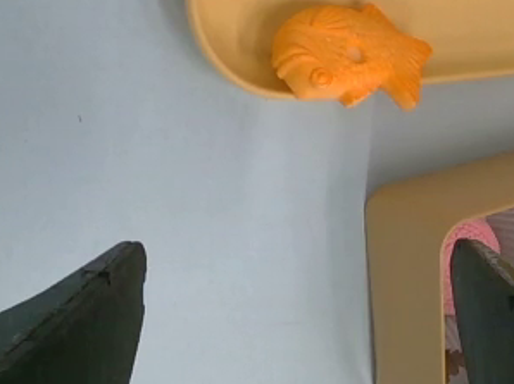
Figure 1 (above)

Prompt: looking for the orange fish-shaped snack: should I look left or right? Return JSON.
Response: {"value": "right"}

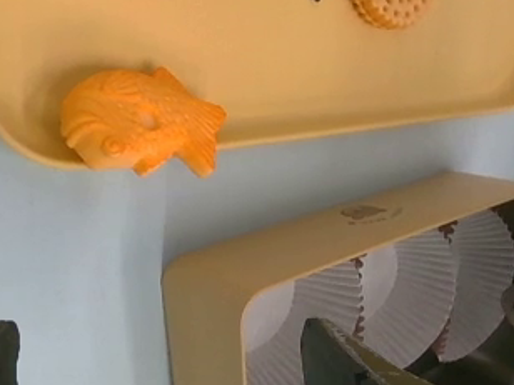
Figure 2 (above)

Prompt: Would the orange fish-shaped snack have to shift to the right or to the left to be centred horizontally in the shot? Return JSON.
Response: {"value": "right"}

